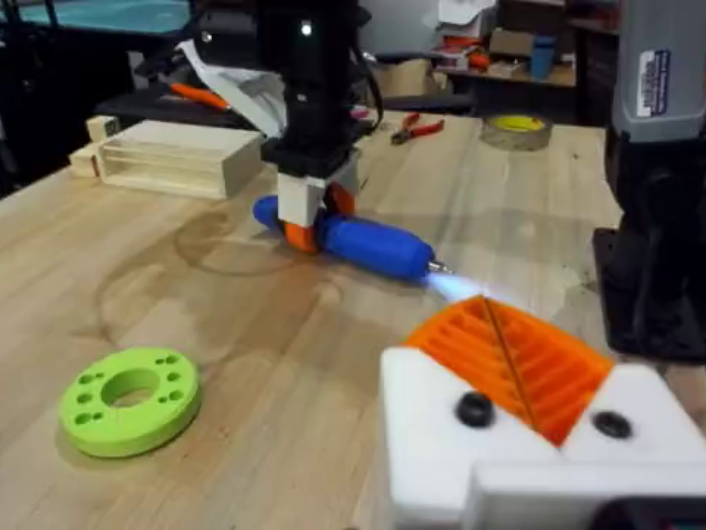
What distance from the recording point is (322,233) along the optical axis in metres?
0.529

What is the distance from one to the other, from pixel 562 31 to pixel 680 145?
180.8 centimetres

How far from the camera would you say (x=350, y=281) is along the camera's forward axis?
0.507m

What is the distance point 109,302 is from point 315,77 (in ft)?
0.880

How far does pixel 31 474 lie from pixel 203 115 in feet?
1.833

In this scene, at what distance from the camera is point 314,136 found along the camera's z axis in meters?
0.457

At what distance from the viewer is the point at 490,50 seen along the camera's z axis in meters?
2.023

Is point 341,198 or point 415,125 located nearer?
point 341,198

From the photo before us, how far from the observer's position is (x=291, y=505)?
31.0 centimetres

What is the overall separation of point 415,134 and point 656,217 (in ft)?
1.637

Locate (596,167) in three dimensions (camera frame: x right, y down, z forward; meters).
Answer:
(0.337, -0.135, 0.741)

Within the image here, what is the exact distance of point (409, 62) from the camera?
60.73 inches

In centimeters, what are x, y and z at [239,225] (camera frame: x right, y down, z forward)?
(-12.8, -4.4, 60.4)

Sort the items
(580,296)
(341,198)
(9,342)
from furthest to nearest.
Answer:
(341,198) > (580,296) > (9,342)

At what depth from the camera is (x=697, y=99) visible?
14.82 inches

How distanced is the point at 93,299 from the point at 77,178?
311mm

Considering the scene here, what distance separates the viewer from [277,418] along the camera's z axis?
0.365 meters

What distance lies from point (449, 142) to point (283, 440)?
1.982 ft

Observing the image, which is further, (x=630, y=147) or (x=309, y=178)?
(x=309, y=178)

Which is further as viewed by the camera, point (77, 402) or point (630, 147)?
point (630, 147)

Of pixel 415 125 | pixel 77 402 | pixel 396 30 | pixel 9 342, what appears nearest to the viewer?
pixel 77 402

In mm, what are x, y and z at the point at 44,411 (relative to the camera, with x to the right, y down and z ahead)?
(-214, 101, 372)

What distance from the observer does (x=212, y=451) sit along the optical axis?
1.124 ft
